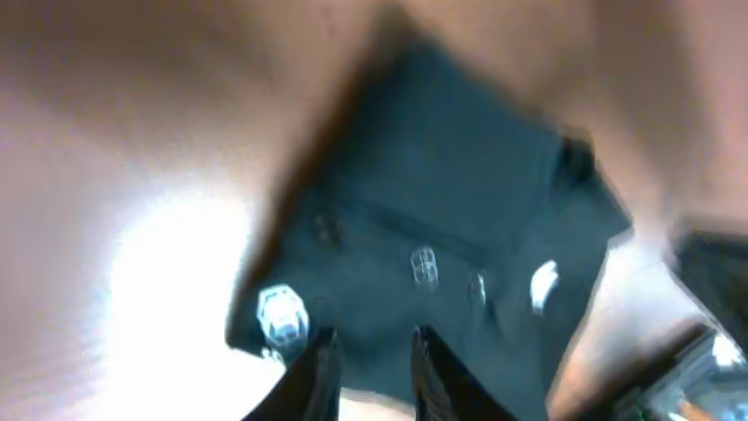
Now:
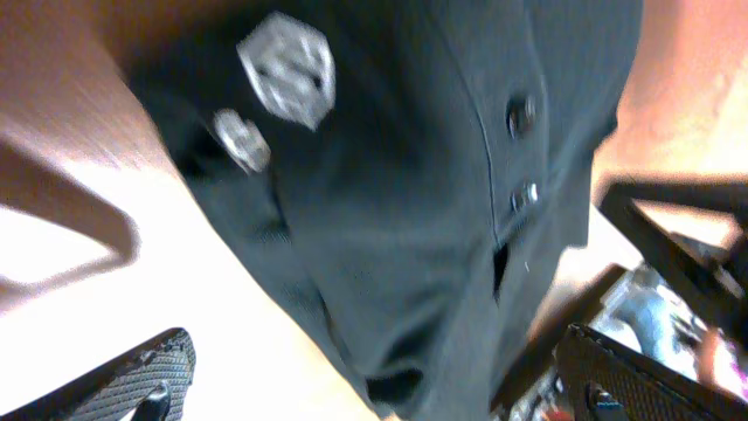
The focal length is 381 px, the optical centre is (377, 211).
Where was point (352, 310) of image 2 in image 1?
[381, 355]
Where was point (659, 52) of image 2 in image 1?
[687, 122]
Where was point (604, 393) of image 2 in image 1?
on the gripper
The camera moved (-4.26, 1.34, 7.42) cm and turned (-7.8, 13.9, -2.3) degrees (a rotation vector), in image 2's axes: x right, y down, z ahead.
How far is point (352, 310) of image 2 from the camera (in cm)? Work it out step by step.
Same point in image 1: (381, 355)
Lens distortion: small
Without the rotation = (381, 355) rotated by (7.8, -13.9, 2.3) degrees = (284, 299)
Disparity in x = 284 - 352 = -68 px
Pixels from centre = 284 - 377 = -93 px
Depth = (focal length * move right - pixels from centre * move ahead) / disparity = (381 * (-4.26) - (-93) * 7.42) / (-68) = (-1623.06 - (-690.06)) / (-68) = -933 / (-68) = 13.7 cm
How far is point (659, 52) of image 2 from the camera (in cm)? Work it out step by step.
Same point in image 1: (687, 122)
Lens distortion: small
Without the rotation = (687, 122) rotated by (7.8, -13.9, 2.3) degrees = (568, 92)
Disparity in x = 568 - 659 = -91 px
Pixels from centre = 568 - 377 = 191 px
Depth = (focal length * move right - pixels from centre * move ahead) / disparity = (381 * (-4.26) - 191 * 7.42) / (-91) = (-1623.06 - 1417.22) / (-91) = -3040.28 / (-91) = 33.4 cm
